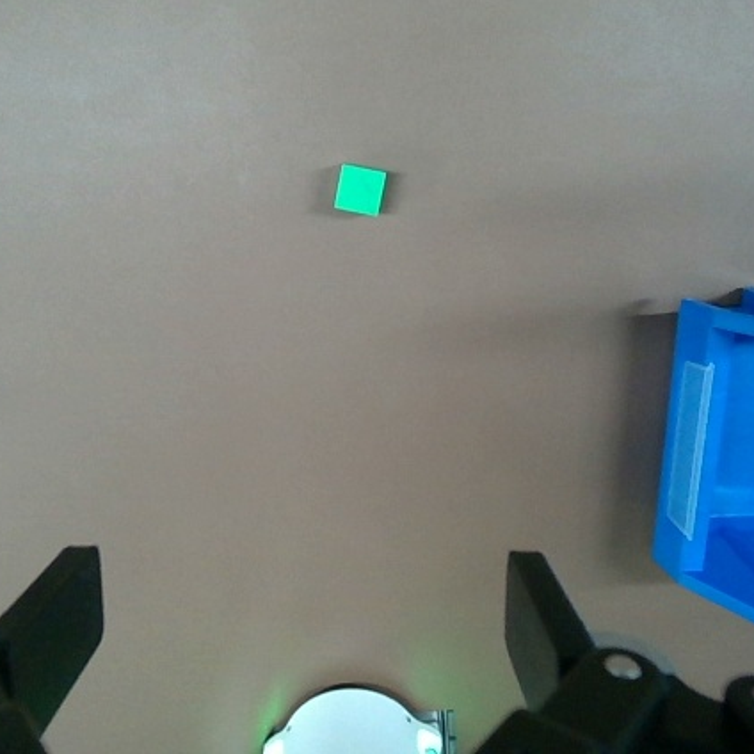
**Question:** Estimate depth: the green cube at (360, 187). A rough figure will do.
**Answer:** Roughly 0.55 m

**Question:** In the image seen by the wrist camera, must the arm shift upward or downward to aim at the green cube at (360, 187)?
**Answer:** Up

**Question:** Tell me whether the green cube at (360, 187) sits left of the fingers.
**Answer:** No

